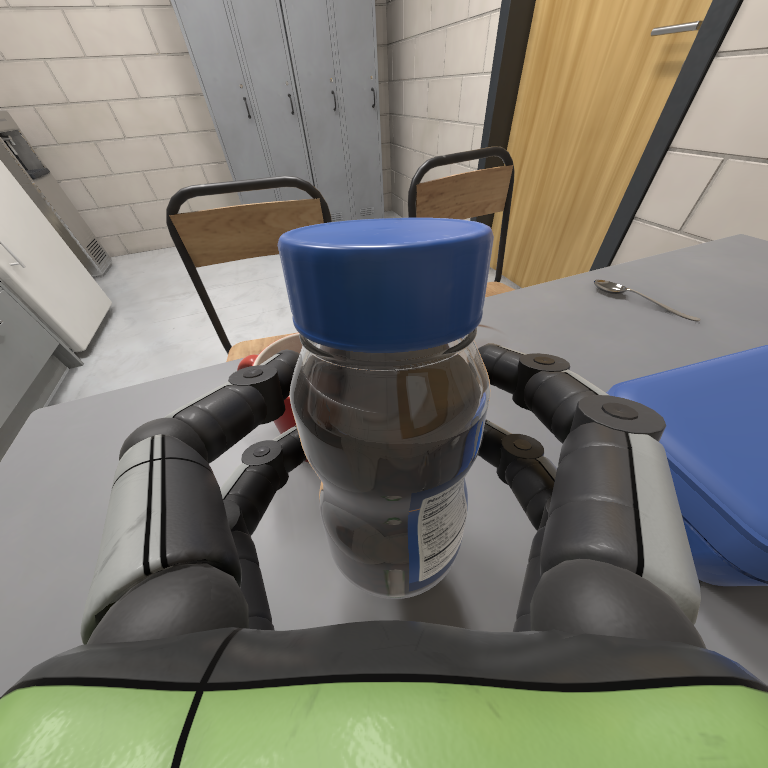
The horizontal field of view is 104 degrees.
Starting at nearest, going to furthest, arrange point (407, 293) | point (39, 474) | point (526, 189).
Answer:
1. point (407, 293)
2. point (39, 474)
3. point (526, 189)

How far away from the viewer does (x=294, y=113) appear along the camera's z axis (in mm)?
2129

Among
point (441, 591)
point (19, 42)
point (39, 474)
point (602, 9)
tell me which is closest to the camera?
point (441, 591)

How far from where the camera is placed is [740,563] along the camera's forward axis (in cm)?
16.5

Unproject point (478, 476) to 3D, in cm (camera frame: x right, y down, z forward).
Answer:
(8.3, 8.1, 25.9)

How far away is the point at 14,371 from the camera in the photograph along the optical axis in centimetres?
120.7

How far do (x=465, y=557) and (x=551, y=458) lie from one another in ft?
0.40

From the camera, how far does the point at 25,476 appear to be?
0.925 feet

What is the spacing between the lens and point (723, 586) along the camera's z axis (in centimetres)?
19.7

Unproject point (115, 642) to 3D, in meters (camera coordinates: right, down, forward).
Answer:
(-0.031, 0.030, 0.034)

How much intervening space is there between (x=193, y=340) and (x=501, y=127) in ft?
6.86

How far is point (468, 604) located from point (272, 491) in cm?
16.7

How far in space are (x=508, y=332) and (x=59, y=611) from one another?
0.50m

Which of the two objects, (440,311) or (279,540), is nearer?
(440,311)

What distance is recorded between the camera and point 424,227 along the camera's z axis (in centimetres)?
9.0

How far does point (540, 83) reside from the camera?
142.0 centimetres

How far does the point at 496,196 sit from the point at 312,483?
3.318 feet

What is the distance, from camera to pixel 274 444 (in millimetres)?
127

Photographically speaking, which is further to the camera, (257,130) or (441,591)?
(257,130)

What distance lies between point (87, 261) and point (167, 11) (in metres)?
1.76

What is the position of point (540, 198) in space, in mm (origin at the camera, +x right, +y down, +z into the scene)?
(843, -999, 1595)

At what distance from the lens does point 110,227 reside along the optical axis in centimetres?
253.3

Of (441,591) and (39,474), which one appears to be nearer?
(441,591)
